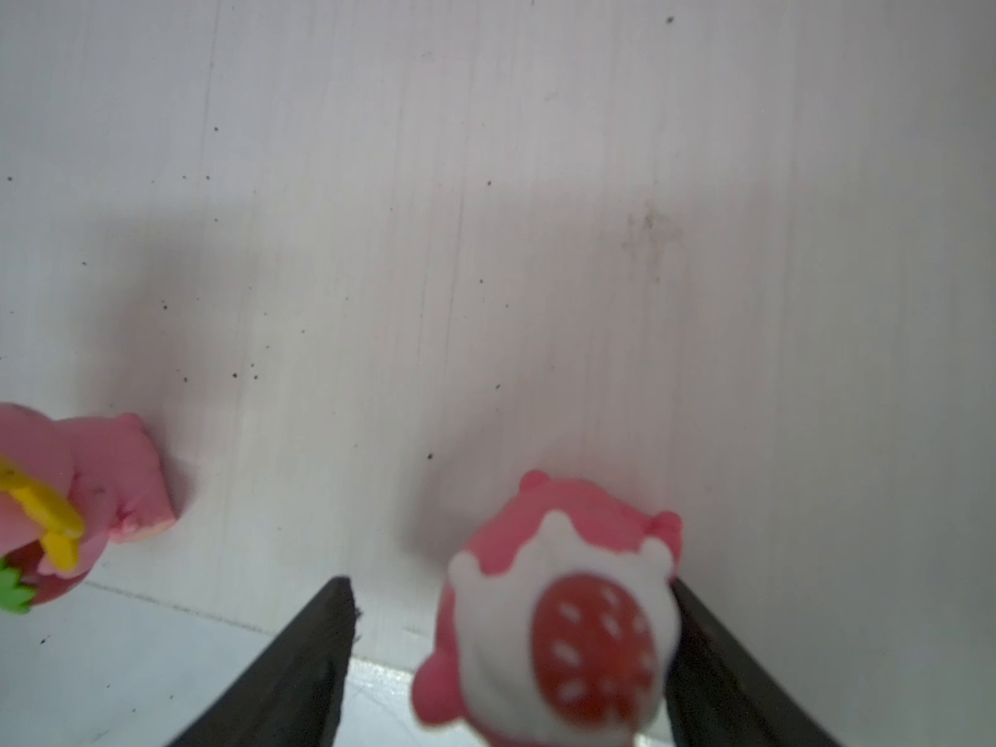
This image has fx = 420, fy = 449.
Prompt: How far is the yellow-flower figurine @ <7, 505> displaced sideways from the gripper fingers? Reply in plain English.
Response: Relative to the jaws, the side-to-side position of the yellow-flower figurine @ <7, 505> is 0.100 metres left.

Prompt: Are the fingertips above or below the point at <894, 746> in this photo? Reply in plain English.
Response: The fingertips appear above the point at <894, 746> in the photo.

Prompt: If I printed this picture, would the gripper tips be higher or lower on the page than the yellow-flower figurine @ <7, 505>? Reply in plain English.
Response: In the picture, the gripper tips appear lower than the yellow-flower figurine @ <7, 505>.

